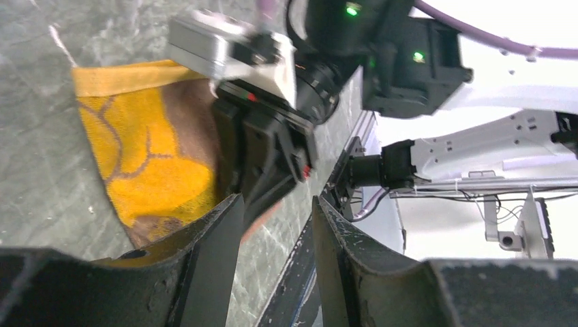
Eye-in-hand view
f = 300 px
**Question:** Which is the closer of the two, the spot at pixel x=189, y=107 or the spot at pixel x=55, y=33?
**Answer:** spot at pixel x=55, y=33

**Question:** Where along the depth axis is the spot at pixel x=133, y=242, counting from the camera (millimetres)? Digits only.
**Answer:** 215

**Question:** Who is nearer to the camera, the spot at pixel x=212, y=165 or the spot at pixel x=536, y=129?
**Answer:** spot at pixel x=212, y=165

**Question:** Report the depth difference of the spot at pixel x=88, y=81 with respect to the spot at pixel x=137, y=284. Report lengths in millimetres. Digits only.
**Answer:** 143

